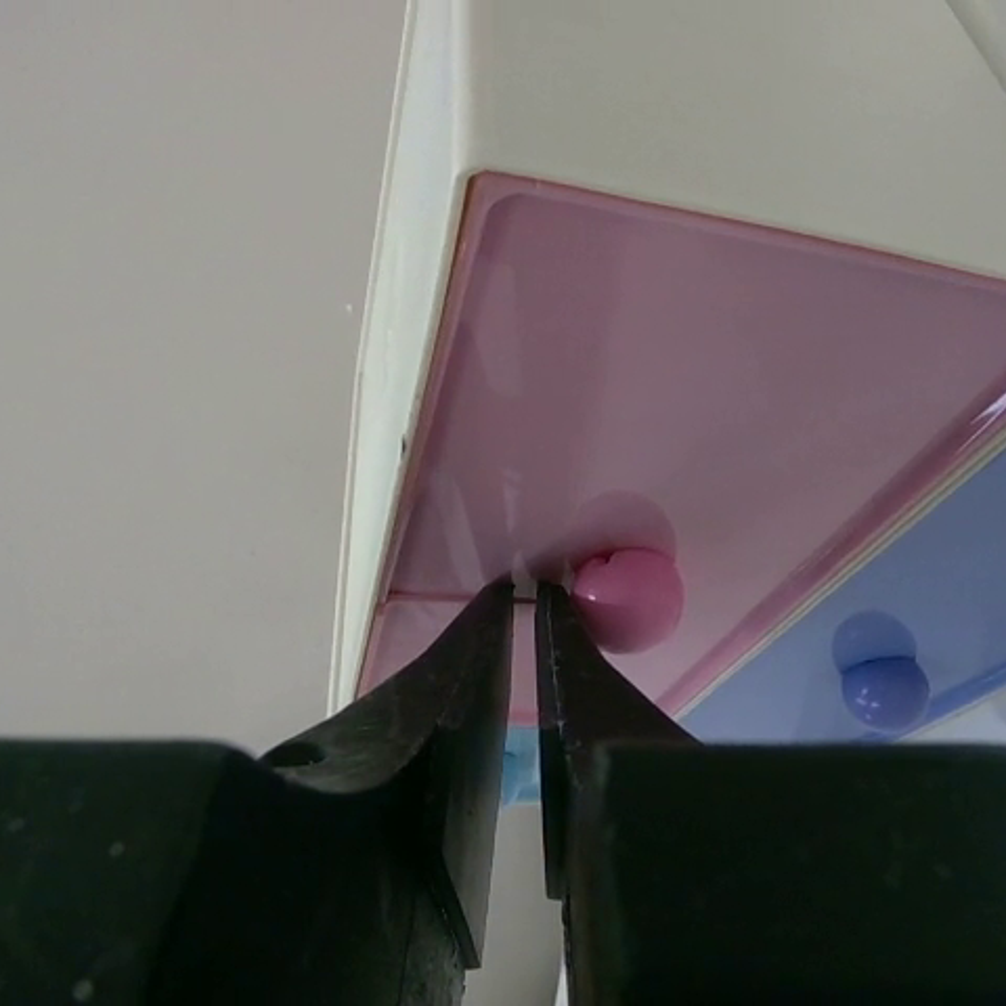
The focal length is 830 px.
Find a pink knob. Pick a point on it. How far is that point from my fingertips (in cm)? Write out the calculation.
Where the fingertips would meet: at (522, 602), depth ~ 14.9 cm
Pink knob: at (625, 596), depth ~ 12.8 cm
Forward = object depth - fingertip depth = 12.8 - 14.9 = -2.1 cm
Right of the fingertips ~ 1.7 cm
Down from the fingertips ~ -0.4 cm
Distance = sqrt(forward**2 + right**2 + down**2) = sqrt((-2.1)**2 + 1.7**2 + (-0.4)**2) = 2.7 cm
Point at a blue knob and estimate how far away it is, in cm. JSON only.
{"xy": [881, 692], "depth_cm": 18.3}
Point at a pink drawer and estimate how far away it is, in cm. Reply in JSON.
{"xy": [747, 397], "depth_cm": 10.3}
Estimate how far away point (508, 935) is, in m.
0.57
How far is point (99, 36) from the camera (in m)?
0.42
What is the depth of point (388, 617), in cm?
14.4
